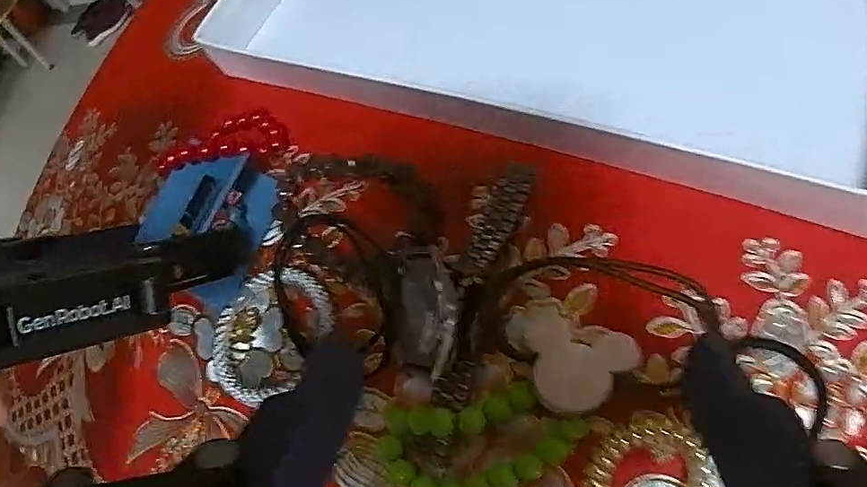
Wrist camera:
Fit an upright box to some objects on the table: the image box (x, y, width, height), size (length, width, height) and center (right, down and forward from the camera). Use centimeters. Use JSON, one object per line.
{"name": "white mickey-shaped pendant", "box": [508, 301, 134, 112], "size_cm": [4.3, 3.2, 1.8], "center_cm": [4.0, 3.5, 17.0]}

